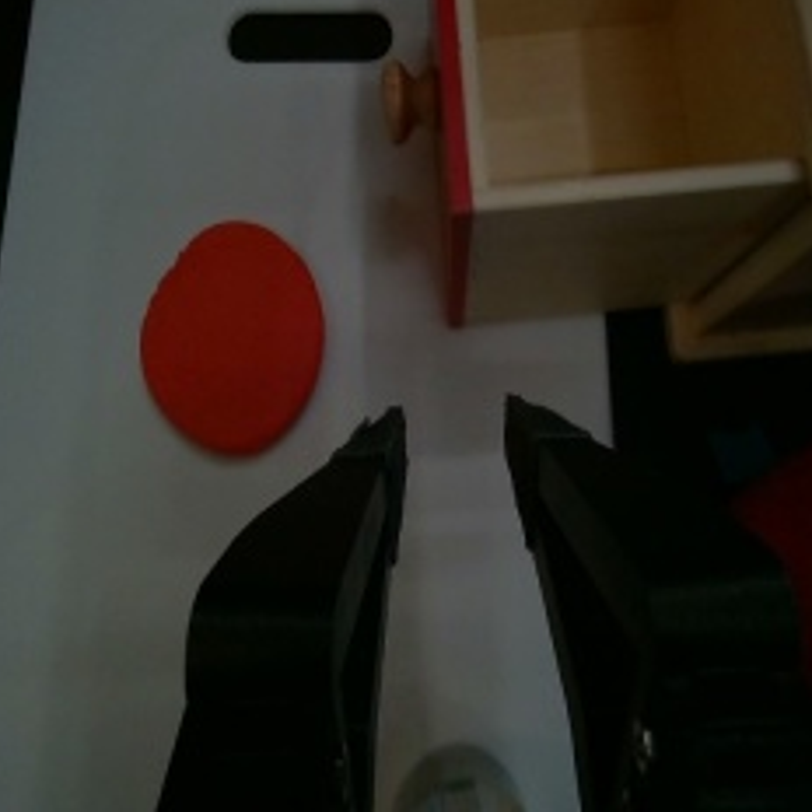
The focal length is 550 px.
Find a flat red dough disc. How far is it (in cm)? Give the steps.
Position in the image: (239, 341)
Opposite edges: (152, 298), (315, 379)
Size in pixels = sqrt((315 - 152)^2 + (379 - 298)^2) = 182 px
Real size ≈ 6.7 cm
Distance from the camera = focal length * real size / size in pixels = 550 * 6.7 / 182 = 20.2 cm
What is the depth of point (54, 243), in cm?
22.4
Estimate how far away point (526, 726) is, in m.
0.194
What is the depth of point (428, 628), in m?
0.199
